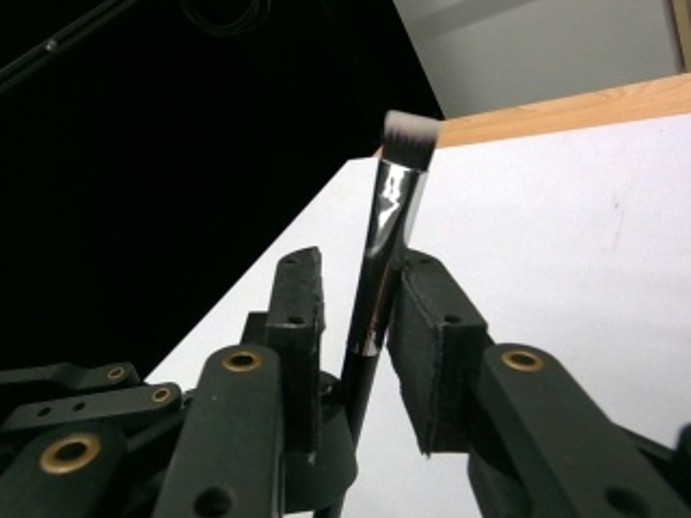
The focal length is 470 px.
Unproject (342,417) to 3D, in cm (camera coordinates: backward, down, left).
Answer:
(-10.7, 3.6, 0.1)

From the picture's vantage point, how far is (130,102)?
119.6cm

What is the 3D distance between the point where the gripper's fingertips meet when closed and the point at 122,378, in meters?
0.07

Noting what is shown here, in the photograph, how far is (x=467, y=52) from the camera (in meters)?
1.57

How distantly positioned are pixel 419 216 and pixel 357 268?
0.07m

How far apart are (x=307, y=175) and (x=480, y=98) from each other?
66.3cm

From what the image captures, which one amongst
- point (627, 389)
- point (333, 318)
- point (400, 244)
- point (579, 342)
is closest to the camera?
point (400, 244)

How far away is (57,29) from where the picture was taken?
1.07 metres

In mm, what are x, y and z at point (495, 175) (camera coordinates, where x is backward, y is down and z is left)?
(-416, -72, -130)

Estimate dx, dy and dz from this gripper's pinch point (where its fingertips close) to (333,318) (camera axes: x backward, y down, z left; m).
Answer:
(-0.276, 0.043, 0.012)

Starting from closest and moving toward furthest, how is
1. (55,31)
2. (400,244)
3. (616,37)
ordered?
1. (400,244)
2. (55,31)
3. (616,37)

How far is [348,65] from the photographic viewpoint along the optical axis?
4.880ft

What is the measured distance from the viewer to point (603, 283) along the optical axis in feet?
0.91

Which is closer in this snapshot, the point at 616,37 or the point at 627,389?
the point at 627,389

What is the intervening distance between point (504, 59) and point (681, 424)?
1.52m

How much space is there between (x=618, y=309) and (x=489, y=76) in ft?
4.94

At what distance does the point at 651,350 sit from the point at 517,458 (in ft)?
0.71

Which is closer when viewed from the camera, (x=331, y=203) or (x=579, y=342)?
(x=579, y=342)

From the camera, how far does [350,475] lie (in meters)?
0.11

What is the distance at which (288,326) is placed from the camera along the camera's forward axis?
76 mm

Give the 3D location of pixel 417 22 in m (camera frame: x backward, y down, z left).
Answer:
(-1.593, -0.796, -0.242)

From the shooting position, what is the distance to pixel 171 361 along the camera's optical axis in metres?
0.47

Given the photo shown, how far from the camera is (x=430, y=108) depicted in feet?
5.10

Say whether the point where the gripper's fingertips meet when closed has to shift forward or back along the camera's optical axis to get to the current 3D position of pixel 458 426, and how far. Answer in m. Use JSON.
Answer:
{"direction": "back", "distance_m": 0.029}

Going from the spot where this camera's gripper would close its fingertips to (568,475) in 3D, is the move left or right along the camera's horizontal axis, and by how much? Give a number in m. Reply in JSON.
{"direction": "right", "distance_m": 0.022}

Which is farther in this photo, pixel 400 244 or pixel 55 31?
pixel 55 31

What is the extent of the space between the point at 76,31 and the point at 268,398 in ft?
4.38
